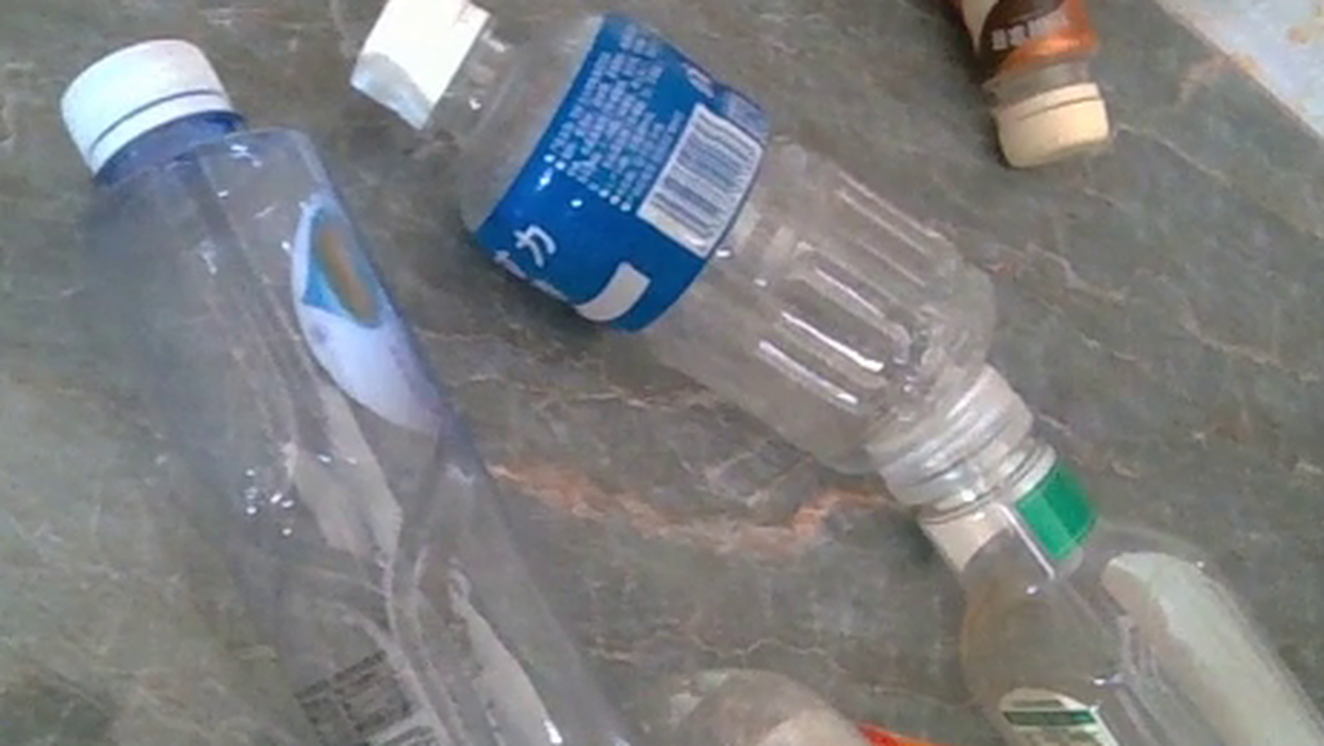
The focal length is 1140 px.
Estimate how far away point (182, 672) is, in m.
0.24
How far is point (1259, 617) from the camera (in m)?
0.37
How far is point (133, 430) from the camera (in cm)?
24.5
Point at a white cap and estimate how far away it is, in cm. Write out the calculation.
Pixel: (145, 87)
Opposite edges: (67, 129), (211, 63)
Apparent span = sqrt((211 - 67)^2 + (129 - 63)^2) = 158 px
True span ≈ 3.1 cm
Depth = focal length * true span / apparent span = 1140 * 3.1 / 158 = 22.4 cm
